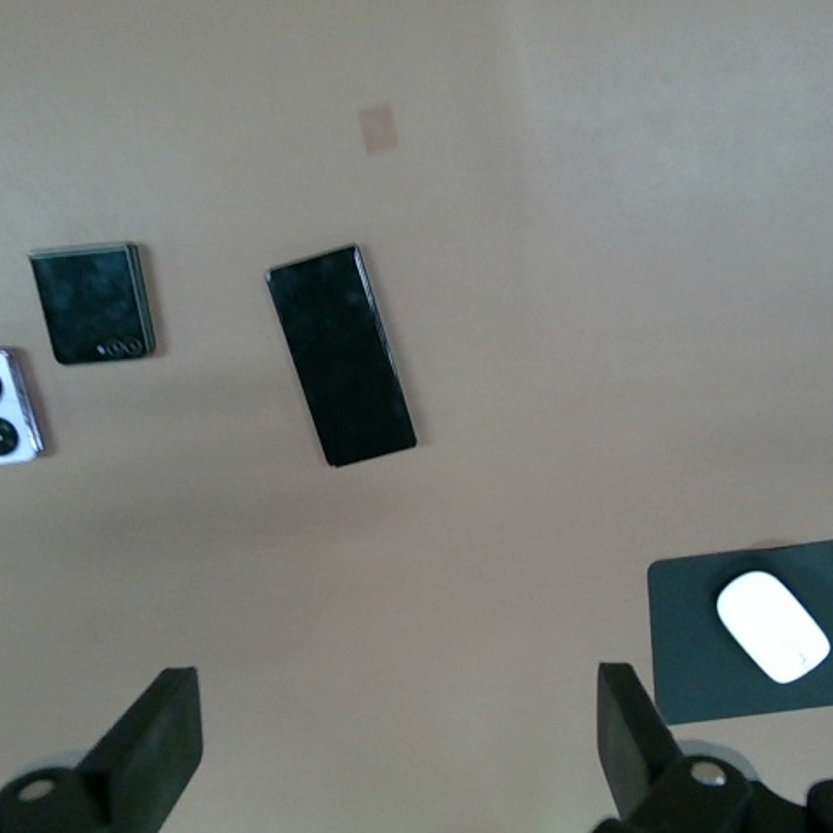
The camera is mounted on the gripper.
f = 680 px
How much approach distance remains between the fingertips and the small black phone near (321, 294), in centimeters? About 33.9 centimeters.
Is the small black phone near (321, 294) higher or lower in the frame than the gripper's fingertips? Higher.
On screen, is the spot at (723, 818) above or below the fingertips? Below.
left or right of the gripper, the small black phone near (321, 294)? Left.
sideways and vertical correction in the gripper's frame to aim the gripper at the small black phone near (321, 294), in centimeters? 8.0 centimeters left and 12.8 centimeters up.
